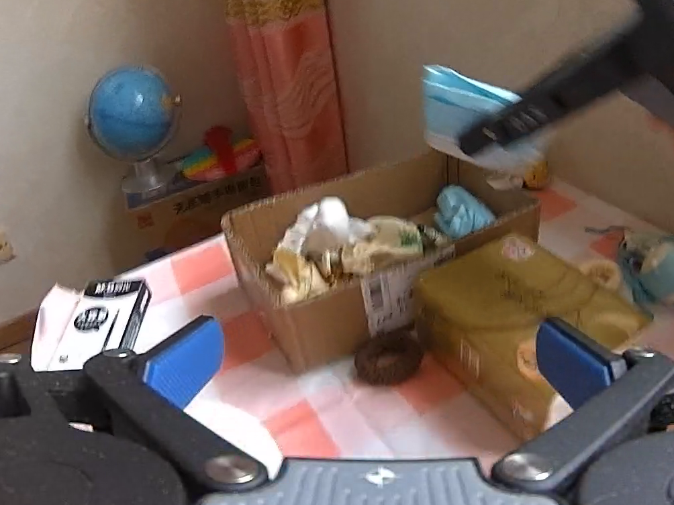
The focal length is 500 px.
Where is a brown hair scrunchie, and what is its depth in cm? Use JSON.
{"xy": [387, 360], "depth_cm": 34.4}
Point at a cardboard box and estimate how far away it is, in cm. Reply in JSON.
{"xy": [484, 305], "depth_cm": 30.1}
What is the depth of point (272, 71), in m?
0.881
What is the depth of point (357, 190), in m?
0.456
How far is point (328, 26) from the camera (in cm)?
92.4
